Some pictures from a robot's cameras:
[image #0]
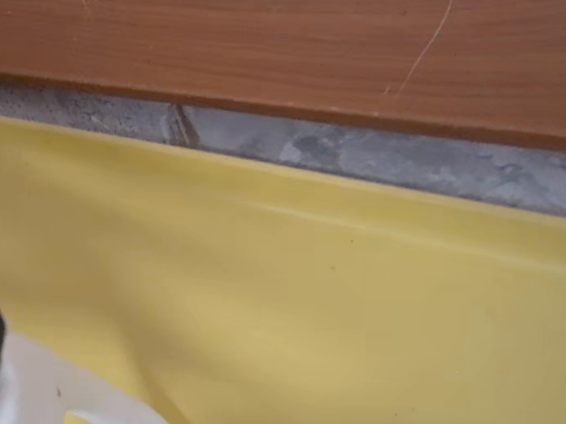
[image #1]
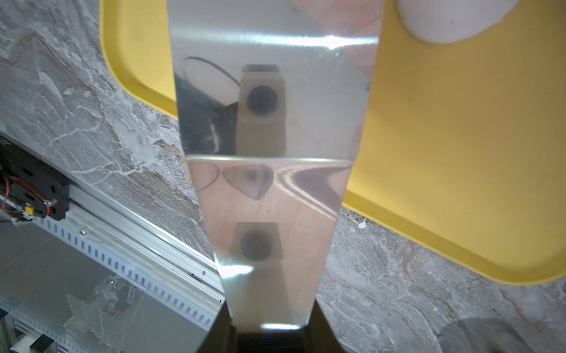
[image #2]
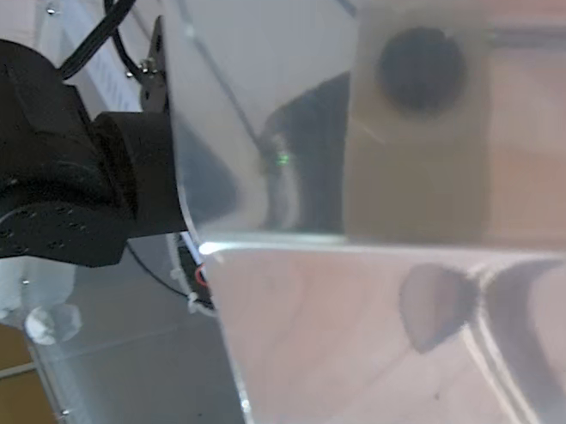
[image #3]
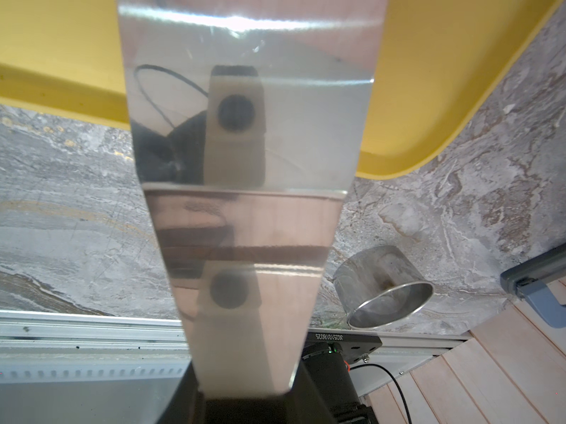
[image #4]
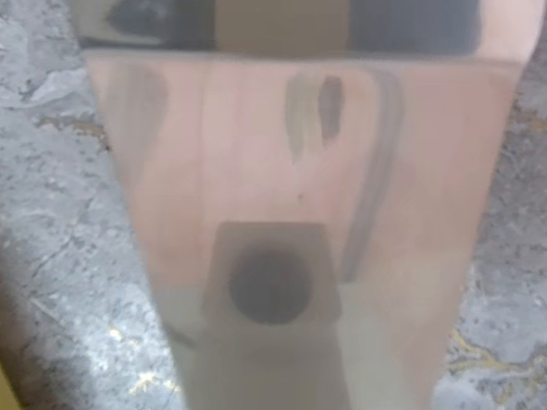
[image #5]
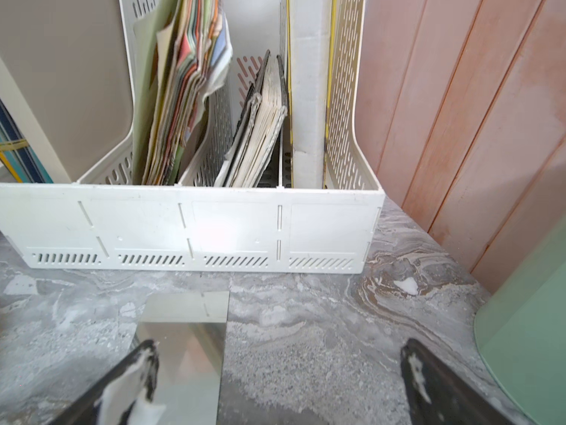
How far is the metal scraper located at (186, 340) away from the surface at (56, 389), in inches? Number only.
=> 3.4
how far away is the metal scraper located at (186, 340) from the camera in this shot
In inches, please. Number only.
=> 8.1
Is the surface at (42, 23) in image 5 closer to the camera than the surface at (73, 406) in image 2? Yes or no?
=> Yes.
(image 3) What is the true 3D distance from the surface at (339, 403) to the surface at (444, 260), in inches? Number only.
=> 7.1
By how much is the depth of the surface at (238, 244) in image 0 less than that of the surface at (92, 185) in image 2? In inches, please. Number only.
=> 3.4
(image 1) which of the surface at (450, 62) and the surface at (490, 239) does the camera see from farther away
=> surface at (490, 239)
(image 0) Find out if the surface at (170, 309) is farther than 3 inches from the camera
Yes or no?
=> Yes.
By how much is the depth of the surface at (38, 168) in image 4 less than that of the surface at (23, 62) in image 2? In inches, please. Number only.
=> 6.1
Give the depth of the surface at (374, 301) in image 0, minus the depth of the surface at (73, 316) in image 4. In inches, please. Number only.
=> 1.7
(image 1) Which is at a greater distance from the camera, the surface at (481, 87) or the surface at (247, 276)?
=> surface at (481, 87)
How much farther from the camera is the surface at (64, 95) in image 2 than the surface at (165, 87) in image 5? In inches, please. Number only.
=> 5.1
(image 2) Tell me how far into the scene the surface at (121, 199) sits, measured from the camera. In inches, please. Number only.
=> 11.3
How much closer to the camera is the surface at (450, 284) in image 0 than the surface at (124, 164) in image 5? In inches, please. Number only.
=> 3.1
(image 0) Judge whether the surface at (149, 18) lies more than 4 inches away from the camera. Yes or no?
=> Yes.
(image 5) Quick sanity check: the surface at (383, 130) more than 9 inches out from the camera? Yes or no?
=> Yes.
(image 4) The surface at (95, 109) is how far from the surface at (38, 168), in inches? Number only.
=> 0.7
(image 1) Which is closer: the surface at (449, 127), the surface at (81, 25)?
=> surface at (449, 127)
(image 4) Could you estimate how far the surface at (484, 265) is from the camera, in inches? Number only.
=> 5.0
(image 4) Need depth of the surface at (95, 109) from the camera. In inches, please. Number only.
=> 4.6
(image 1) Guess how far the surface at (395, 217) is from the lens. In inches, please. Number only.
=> 6.6
